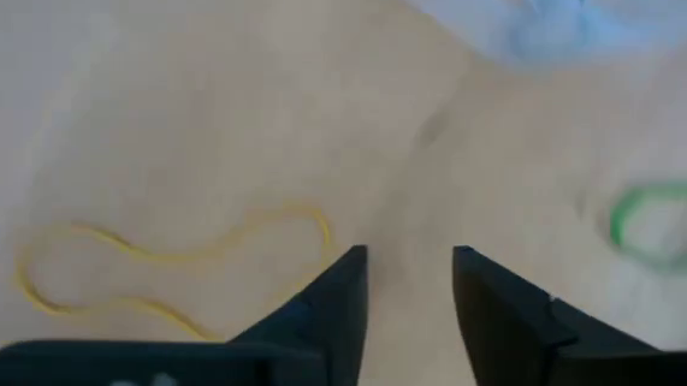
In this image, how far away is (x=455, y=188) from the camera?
0.192 m

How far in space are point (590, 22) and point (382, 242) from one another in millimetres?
152

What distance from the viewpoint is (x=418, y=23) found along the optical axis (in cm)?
18.6

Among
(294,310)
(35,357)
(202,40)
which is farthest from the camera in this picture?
(202,40)

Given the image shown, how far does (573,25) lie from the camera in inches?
7.40

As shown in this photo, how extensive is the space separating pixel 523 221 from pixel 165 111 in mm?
183

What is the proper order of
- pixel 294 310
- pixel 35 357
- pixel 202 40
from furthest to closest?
pixel 202 40
pixel 294 310
pixel 35 357

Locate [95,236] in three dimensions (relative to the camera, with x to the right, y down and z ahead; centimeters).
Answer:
(-11.5, 2.0, 18.6)

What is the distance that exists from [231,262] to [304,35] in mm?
113

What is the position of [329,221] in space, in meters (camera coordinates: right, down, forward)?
(-0.007, 0.014, 0.190)

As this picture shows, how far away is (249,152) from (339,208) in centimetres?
5.0

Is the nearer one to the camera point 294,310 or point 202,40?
point 294,310

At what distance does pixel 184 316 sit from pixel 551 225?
0.189 meters

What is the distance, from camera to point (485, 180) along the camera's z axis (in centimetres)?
19.2

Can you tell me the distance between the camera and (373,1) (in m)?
0.184

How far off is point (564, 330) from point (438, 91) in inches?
5.82

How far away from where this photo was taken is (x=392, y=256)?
19.3cm

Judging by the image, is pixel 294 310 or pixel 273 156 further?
pixel 273 156

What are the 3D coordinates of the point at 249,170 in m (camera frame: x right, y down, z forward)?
(-0.044, -0.011, 0.187)

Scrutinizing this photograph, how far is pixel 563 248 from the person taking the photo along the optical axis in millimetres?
197

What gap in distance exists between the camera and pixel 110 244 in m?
0.187

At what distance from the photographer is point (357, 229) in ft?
0.626

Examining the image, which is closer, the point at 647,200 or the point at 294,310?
the point at 294,310
